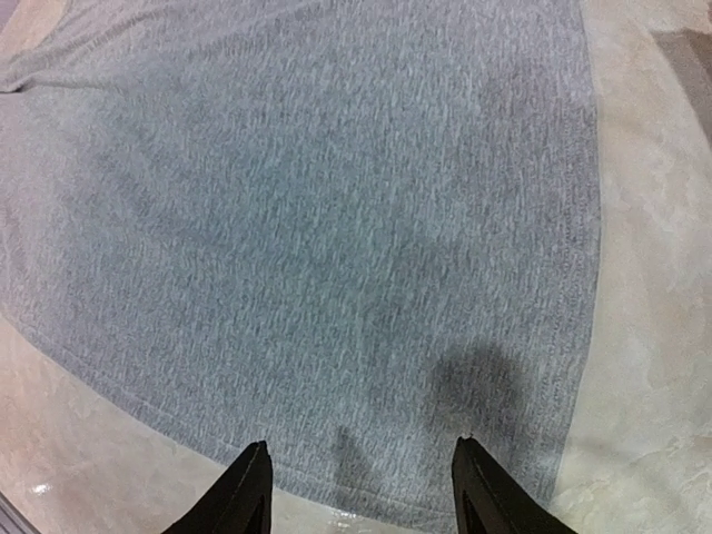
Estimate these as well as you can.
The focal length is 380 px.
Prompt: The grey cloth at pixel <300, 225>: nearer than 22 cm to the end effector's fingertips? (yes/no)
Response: yes

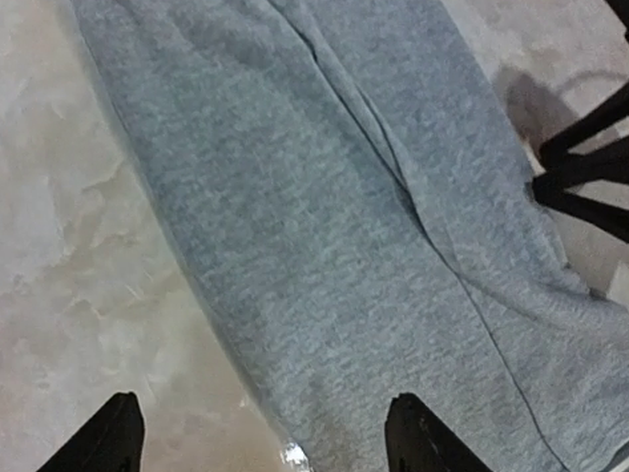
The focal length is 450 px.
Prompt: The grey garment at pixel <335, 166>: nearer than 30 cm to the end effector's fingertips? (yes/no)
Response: yes

